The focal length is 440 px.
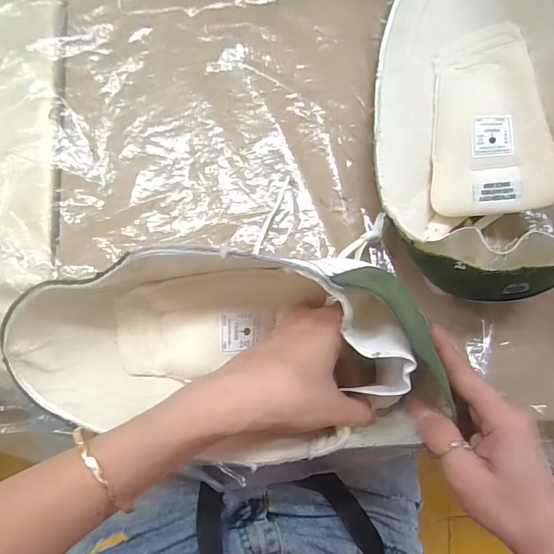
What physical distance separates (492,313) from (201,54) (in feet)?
0.967

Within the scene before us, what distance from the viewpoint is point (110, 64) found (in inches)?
13.74

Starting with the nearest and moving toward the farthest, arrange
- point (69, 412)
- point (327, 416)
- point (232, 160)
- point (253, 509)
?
point (327, 416), point (69, 412), point (232, 160), point (253, 509)

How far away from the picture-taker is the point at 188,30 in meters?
0.362

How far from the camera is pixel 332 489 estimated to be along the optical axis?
39.3 centimetres

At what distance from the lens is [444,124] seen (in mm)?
352

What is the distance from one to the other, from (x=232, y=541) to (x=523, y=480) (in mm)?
250

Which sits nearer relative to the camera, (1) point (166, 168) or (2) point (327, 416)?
(2) point (327, 416)

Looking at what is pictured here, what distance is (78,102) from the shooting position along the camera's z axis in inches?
13.33

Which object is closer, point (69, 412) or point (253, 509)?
point (69, 412)

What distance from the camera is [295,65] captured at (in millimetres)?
357

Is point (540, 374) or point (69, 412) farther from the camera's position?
point (540, 374)

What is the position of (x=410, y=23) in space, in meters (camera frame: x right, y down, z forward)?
(0.105, -0.189, 0.374)

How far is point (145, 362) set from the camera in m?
0.295

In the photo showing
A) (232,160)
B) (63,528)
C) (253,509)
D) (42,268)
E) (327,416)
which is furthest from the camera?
(253,509)

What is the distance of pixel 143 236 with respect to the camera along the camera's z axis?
12.95 inches

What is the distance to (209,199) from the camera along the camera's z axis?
13.35 inches

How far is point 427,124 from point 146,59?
210mm

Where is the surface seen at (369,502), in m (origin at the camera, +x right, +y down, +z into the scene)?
(0.095, 0.231, 0.412)

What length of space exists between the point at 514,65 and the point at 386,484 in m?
0.384

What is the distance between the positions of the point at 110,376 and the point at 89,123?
177mm

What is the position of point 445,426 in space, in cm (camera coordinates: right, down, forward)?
(10.2, 9.2, 25.0)

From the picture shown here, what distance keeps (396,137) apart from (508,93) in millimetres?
87
